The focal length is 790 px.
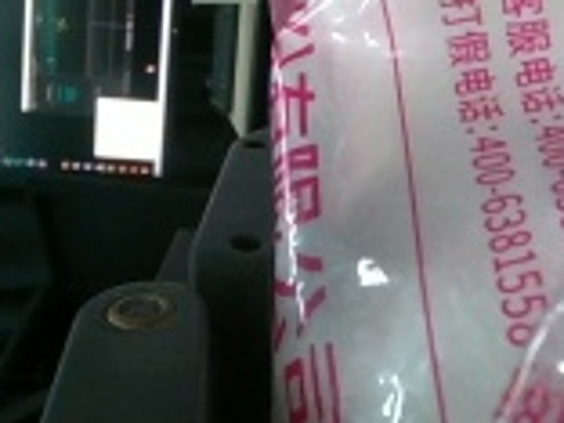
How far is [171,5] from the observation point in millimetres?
1743

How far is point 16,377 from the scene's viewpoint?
165.1cm

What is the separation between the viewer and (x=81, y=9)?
173.8cm

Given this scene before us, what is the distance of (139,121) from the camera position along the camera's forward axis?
178.6 centimetres

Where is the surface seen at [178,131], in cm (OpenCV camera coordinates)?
(-22.7, -18.1, 180.4)

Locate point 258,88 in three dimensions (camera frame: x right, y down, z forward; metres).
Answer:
(-0.035, -0.201, 1.284)

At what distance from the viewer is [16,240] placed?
80.93 inches

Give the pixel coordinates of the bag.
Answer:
[540,121]

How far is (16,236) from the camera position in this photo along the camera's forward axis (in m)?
2.053

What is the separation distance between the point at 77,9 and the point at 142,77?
19.9 centimetres

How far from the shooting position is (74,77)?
1.767 m

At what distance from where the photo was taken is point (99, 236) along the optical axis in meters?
1.957
